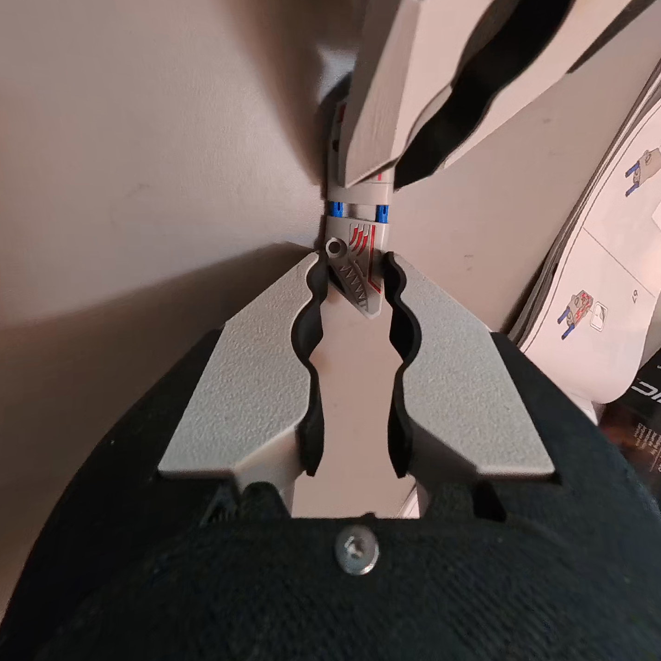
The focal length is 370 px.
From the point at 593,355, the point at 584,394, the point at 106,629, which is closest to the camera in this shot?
the point at 106,629

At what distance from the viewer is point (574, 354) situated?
22.4 cm

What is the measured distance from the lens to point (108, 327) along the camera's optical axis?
0.453 feet

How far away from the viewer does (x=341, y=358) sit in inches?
7.12

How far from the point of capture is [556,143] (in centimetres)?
17.2

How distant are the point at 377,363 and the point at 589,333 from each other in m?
0.143

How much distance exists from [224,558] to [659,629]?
5.5 cm

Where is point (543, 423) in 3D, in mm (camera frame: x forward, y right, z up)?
(70, 41, -17)

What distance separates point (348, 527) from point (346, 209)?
0.369ft

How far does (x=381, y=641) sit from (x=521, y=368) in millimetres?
58

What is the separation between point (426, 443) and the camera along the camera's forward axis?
0.070 metres

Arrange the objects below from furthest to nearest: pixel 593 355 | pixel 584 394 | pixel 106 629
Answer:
pixel 584 394
pixel 593 355
pixel 106 629

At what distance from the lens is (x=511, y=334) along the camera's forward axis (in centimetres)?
21.2

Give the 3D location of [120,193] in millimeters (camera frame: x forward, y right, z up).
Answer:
(121, -67, 45)

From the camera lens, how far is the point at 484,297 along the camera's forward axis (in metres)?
0.198

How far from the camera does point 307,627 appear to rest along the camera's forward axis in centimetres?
4.8

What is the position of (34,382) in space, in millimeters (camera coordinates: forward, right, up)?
(138, -100, -16)

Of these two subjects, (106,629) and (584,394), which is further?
(584,394)

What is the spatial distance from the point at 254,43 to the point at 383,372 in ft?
0.492

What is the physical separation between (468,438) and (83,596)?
0.199ft

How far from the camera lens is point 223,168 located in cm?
12.7
